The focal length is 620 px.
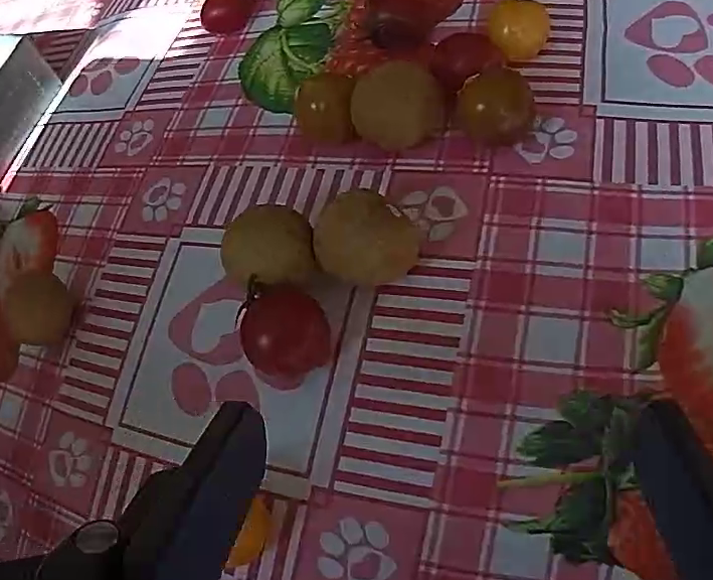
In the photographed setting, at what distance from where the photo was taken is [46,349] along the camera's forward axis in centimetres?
19.7

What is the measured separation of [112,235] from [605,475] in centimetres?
17.6

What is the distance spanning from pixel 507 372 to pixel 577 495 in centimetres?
3.5

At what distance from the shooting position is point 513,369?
14.5cm

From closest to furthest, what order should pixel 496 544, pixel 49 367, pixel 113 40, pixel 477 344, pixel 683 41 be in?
pixel 496 544
pixel 477 344
pixel 683 41
pixel 49 367
pixel 113 40

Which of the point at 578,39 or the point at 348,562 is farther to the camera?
the point at 578,39

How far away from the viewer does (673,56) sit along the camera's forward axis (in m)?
0.170

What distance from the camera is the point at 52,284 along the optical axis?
0.632 ft

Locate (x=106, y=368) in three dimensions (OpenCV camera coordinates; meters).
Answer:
(-0.080, 0.025, 0.184)

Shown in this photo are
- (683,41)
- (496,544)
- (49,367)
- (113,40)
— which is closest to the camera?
(496,544)

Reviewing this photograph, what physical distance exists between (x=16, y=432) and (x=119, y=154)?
11.2 centimetres

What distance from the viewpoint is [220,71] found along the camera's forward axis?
0.760ft

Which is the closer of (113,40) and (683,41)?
(683,41)

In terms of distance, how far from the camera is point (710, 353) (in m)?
0.129

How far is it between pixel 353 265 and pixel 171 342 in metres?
0.065

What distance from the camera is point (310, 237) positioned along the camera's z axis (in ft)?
0.526

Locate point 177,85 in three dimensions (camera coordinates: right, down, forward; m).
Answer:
(-0.075, -0.082, 0.237)

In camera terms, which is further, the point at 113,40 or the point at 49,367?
the point at 113,40

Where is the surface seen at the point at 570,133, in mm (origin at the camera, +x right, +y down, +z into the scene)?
(62, -46, 169)

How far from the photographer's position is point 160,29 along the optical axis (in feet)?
0.864

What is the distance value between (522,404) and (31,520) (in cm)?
15.4

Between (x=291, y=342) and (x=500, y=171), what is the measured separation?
7.6 centimetres

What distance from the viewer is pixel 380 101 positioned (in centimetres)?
17.0
